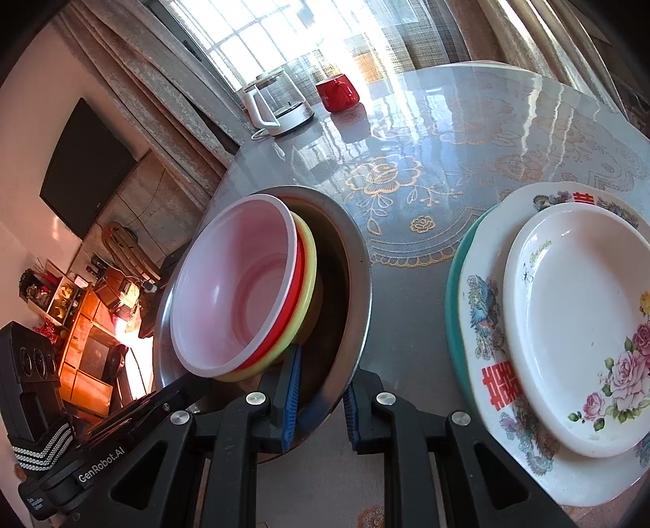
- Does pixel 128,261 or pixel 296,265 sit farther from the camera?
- Of pixel 128,261 and pixel 296,265, the one with the larger depth is pixel 128,261.
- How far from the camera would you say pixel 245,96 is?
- The range from the camera to pixel 245,96 is 42.9 cm.
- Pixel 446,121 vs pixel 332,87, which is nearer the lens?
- Of pixel 446,121 and pixel 332,87, the one in front from the camera's view is pixel 446,121.
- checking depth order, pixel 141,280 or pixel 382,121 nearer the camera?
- Between pixel 141,280 and pixel 382,121, the one more in the foreground is pixel 382,121.
